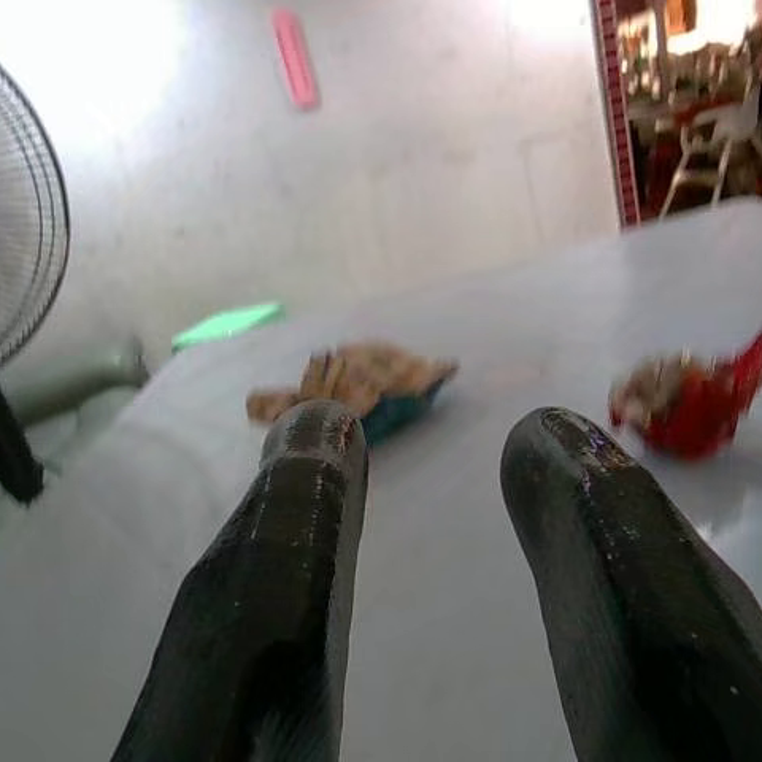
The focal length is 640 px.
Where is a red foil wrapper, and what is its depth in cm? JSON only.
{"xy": [685, 404], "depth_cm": 31.3}
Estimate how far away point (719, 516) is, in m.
0.28
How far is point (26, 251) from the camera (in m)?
0.70
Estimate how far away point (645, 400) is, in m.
0.32
